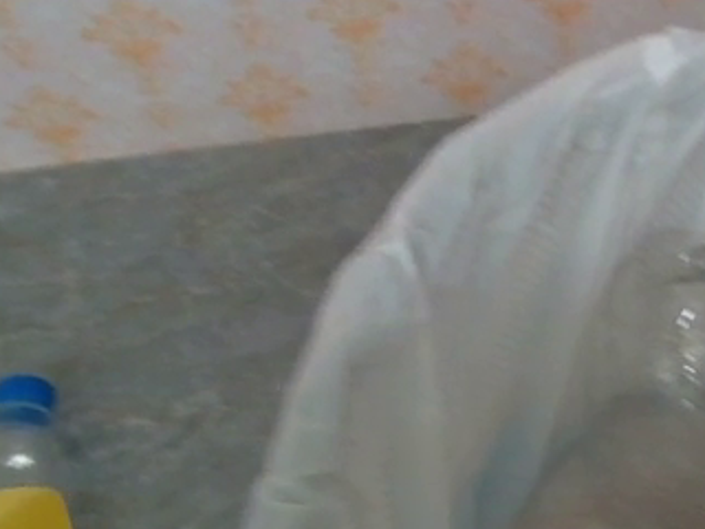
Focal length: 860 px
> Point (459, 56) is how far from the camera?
59.5 centimetres.
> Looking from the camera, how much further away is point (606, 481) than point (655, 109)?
6.3 centimetres.
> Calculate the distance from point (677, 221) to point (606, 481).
8.8 centimetres.
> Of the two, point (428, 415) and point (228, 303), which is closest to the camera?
Point (428, 415).
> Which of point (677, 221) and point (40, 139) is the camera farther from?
Point (40, 139).
